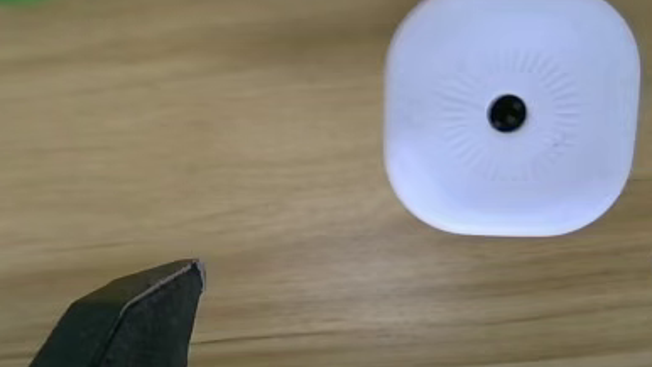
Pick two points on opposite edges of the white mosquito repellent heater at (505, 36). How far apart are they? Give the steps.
Physical size ≈ 4.4 cm
Edges: (396, 36), (632, 36)
Apparent size = 632 − 396 = 236 px
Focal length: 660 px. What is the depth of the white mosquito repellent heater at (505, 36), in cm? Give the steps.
Depth = focal length × physical size / apparent size = 660 × 4.4 / 236 = 12.3 cm
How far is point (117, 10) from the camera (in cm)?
17.0
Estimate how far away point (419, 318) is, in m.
0.19
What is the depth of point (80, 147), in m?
0.18
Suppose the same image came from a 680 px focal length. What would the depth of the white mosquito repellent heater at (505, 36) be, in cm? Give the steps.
Depth = focal length × physical size / apparent size = 680 × 4.4 / 236 = 12.7 cm
